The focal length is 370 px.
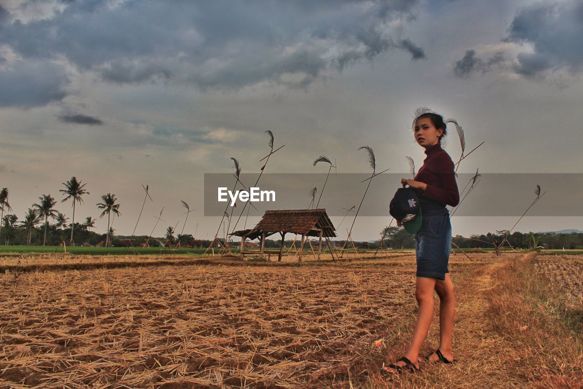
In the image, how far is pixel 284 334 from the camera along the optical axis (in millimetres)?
3592

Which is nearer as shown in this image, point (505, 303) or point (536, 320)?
point (536, 320)

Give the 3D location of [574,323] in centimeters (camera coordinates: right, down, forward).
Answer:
(324, 147, 421)

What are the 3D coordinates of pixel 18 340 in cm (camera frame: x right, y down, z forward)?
(-253, 136, 342)

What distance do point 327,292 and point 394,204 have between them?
14.9 feet

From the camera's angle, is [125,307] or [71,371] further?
[125,307]

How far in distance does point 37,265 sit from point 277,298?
10572 mm

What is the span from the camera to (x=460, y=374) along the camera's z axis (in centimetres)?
242

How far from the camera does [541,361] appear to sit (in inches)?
97.9

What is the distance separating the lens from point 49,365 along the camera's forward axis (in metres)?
2.78

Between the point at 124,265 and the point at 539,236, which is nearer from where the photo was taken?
the point at 124,265

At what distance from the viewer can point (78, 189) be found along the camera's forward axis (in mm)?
60094

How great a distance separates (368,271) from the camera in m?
13.2

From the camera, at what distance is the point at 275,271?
42.0ft

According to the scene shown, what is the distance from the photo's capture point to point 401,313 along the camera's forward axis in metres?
4.77

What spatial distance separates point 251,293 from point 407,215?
455 centimetres

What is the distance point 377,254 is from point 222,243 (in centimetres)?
1688

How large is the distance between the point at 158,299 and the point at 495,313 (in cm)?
464

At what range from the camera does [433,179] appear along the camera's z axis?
8.95 feet

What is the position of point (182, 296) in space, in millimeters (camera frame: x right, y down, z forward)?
(-1819, 1694, 6129)

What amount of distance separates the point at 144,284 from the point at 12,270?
21.5 feet

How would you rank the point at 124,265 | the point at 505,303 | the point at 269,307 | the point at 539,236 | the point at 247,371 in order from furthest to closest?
1. the point at 539,236
2. the point at 124,265
3. the point at 269,307
4. the point at 505,303
5. the point at 247,371

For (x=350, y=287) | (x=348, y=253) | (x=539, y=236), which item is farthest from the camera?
(x=539, y=236)
